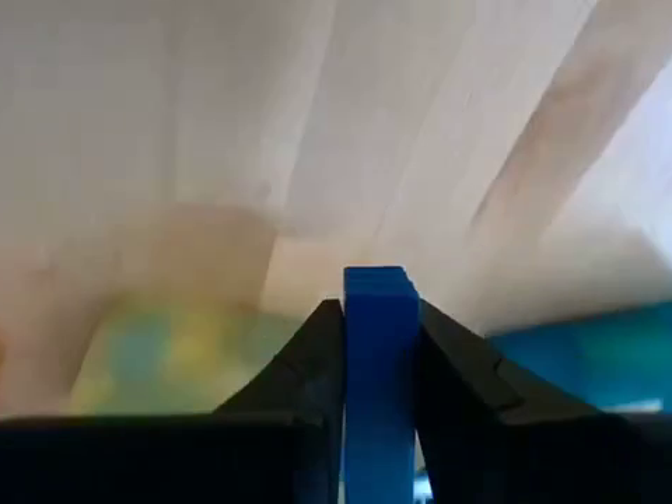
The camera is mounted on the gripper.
### Looking at this photo, what's the depth of point (73,186) (inches)?
6.7

### Which one is closer to the lens, point (238,94) or the blue block near (380,322), in this image?
blue block near (380,322)

### How far into the scene is point (328,354), counting from the camera (inches)?
3.0

### I want to know how far point (464,361) is from the camera. [inches]
2.9

### What depth does the camera see point (359,20) at (inches)?
5.9

### Determine whether point (20,303) is positioned at a distance of less than 10 inches from the camera. Answer yes or no.
Yes

### What's the camera depth reading for point (380,182) (inches)?
7.8

### How long would a straight line from point (359,20) to the blue block near (380,322) be (inches)?
4.4

